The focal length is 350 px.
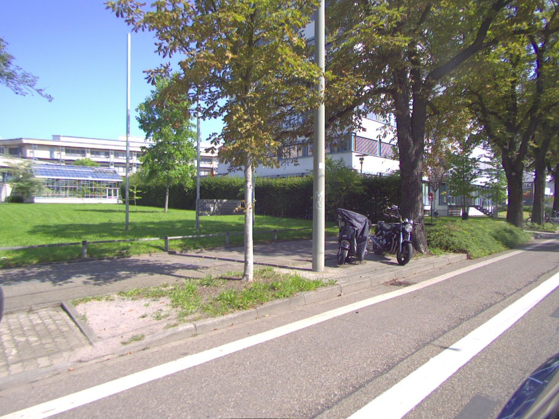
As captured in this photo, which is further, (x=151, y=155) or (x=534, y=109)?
(x=151, y=155)

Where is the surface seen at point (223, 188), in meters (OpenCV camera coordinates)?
(-5.15, -1.84, 31.71)

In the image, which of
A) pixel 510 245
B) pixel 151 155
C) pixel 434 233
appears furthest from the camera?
pixel 151 155

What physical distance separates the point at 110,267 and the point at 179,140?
19.4 meters

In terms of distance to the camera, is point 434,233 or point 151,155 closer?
point 434,233

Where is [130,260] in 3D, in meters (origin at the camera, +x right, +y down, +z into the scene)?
(-3.60, 1.17, 8.16)

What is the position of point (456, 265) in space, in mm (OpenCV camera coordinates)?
(4517, 1374, 9162)

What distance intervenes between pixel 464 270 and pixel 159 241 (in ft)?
26.6

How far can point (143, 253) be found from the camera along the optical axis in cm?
887

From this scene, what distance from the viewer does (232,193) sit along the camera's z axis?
3107cm

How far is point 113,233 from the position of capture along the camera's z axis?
12394mm

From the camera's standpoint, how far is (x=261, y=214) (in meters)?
27.0

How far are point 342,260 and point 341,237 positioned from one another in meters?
0.58

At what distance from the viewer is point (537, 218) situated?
2286 centimetres

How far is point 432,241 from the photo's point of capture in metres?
11.9

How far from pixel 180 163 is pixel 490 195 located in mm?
36343

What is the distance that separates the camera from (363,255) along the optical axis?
869 centimetres

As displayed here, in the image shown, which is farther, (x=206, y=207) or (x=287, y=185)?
(x=287, y=185)

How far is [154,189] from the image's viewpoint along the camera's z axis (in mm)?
42230

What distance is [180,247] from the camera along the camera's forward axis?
9.86m

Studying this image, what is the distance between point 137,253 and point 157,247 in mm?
806

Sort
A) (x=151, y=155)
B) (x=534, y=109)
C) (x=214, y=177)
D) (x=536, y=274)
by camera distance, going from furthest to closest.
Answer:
1. (x=214, y=177)
2. (x=151, y=155)
3. (x=534, y=109)
4. (x=536, y=274)

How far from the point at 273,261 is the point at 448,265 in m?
4.59
